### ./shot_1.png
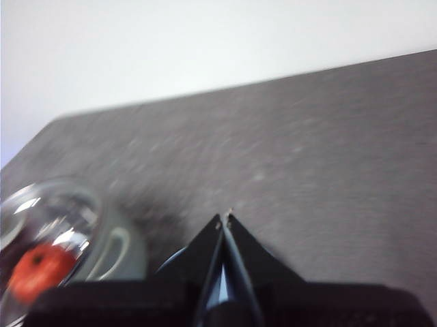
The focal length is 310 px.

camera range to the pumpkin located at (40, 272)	382 millimetres
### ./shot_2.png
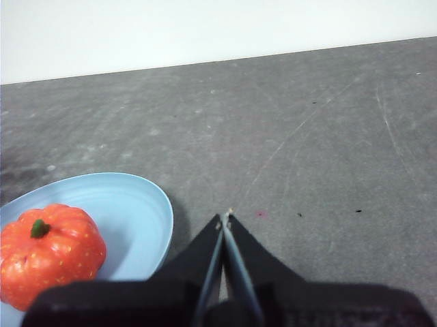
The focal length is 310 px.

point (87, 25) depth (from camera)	704 millimetres
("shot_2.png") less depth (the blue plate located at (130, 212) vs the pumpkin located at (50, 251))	the pumpkin
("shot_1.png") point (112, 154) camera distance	734 millimetres
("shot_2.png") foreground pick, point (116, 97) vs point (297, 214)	point (297, 214)
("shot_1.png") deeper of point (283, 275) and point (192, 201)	point (192, 201)
